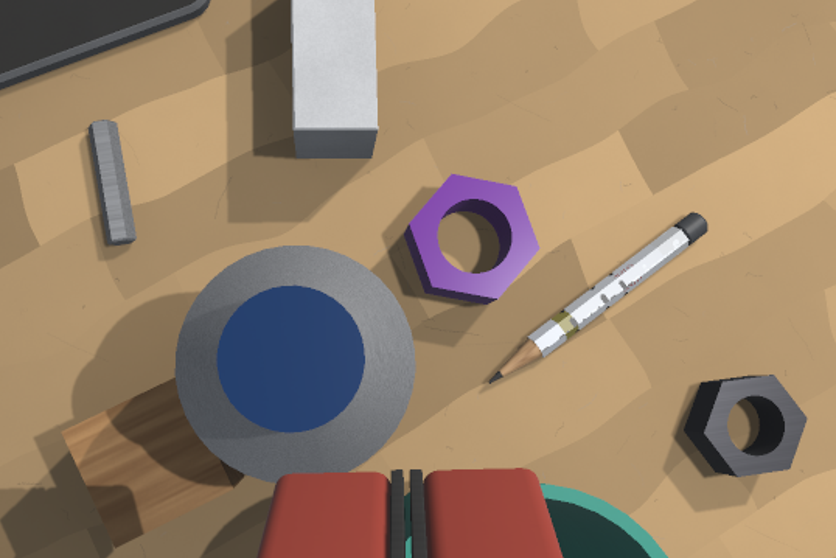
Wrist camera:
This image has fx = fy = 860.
Query: Check which is nearer my gripper tips — the bottle located at (294, 362) or the driver bit located at (112, 182).
a. the driver bit
b. the bottle
Result: b. the bottle
Query: How far am I from the nut located at (496, 213), measured at the fingertips?
a. 0.199 meters
b. 0.105 meters
Result: a. 0.199 meters
Query: which way to nudge the arm for the block located at (333, 47), left or right
a. right
b. left
Result: b. left
Query: lateral offset of the pencil located at (606, 292) from the end effector's fingertips.
a. left by 0.072 meters
b. right by 0.072 meters
Result: b. right by 0.072 meters
Query: How far in the gripper's pointing direction does the block located at (146, 463) lie beyond the fingertips?
a. 0.061 meters
b. 0.135 meters
Result: b. 0.135 meters
Query: What is the fingertip distance to the phone located at (33, 3)?
a. 0.522 meters
b. 0.129 meters
c. 0.259 meters
Result: c. 0.259 meters
Query: I need the distance between the fingertips and the nut located at (771, 429).
a. 0.234 meters
b. 0.869 meters
c. 1.677 meters
d. 0.451 meters
Result: a. 0.234 meters
Query: Within 0.033 meters, is the end effector aimed at the spot at (611, 226)?
a. No
b. Yes
Result: a. No
